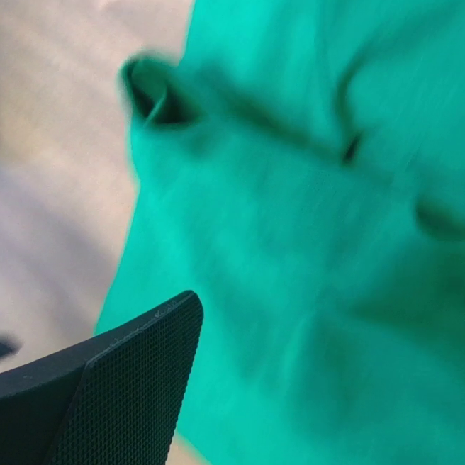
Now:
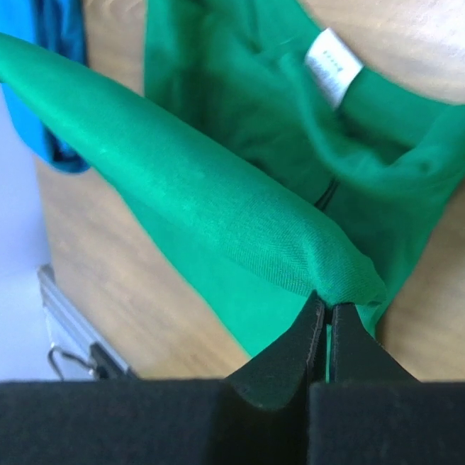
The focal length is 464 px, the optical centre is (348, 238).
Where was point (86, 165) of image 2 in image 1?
out of view
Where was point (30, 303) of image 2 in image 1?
out of view
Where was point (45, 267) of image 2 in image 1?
out of view
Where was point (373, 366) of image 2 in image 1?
on the gripper
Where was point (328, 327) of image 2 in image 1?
on the gripper
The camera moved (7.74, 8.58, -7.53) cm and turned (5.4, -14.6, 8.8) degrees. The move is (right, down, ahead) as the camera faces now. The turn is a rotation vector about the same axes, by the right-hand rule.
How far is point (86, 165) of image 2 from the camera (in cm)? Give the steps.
Same point in image 1: out of view, so can't triangulate
Depth ≈ 44.8 cm
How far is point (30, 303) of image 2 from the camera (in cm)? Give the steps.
Same point in image 1: out of view, so can't triangulate
Depth ≈ 72.2 cm
